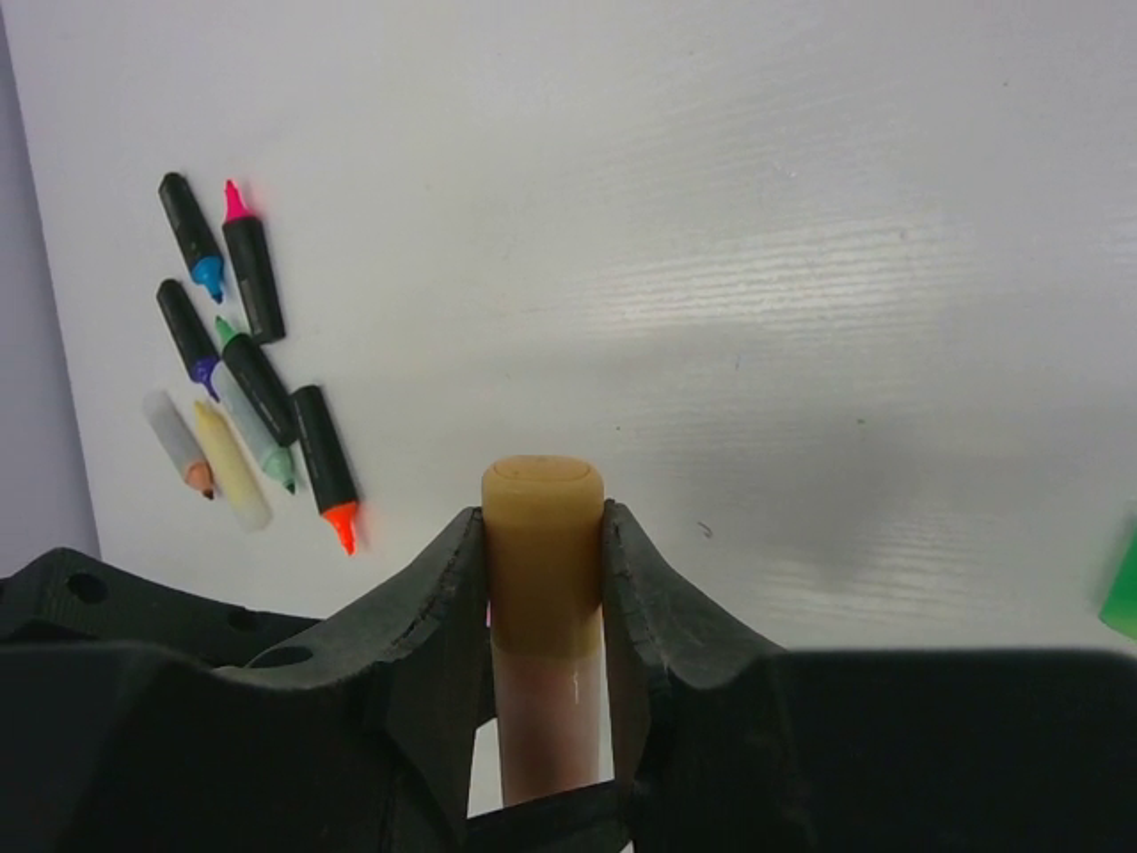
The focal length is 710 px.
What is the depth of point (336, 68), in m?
0.353
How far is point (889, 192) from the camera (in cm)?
21.2
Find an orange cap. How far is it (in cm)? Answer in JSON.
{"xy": [341, 516], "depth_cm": 39.4}
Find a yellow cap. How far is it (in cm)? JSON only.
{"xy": [542, 502], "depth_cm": 12.7}
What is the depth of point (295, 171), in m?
0.386
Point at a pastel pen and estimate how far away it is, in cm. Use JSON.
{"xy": [196, 239], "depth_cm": 43.7}
